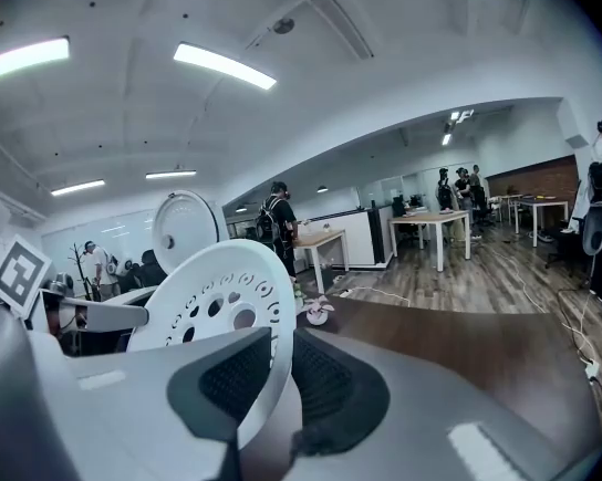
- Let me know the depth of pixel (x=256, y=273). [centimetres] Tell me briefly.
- Pixel (x=256, y=273) appears at a camera distance of 15.2 centimetres.
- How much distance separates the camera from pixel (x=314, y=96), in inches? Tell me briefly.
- In this image, the depth of pixel (x=314, y=96) is roughly 97.5 inches.
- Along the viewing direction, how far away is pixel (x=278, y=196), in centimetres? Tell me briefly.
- From the lens, pixel (x=278, y=196) is about 226.0 centimetres away.
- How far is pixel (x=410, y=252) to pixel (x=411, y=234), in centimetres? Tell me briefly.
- The straight-line distance between pixel (x=410, y=252) and pixel (x=411, y=234) is 79.0 centimetres.
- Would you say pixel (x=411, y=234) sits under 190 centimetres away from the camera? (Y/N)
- N
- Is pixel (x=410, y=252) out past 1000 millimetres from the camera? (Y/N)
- Y
